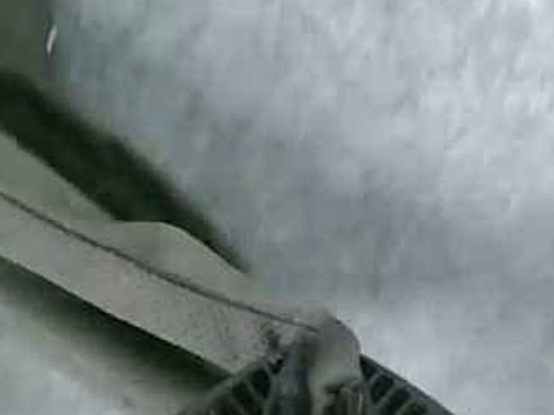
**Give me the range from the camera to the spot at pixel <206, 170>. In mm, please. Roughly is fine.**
I'd say 235 millimeters.

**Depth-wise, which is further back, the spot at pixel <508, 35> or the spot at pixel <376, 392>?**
The spot at pixel <508, 35>.

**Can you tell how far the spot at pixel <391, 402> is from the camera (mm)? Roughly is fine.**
117 millimeters.

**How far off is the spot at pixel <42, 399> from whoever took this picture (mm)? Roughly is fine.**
Looks like 239 millimeters.

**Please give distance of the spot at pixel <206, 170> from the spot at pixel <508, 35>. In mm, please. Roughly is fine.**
roughly 104 millimeters

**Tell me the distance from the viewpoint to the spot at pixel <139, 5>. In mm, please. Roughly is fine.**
Estimated at 232 millimeters.

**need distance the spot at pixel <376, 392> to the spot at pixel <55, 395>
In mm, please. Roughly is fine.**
Roughly 145 millimeters in a straight line.

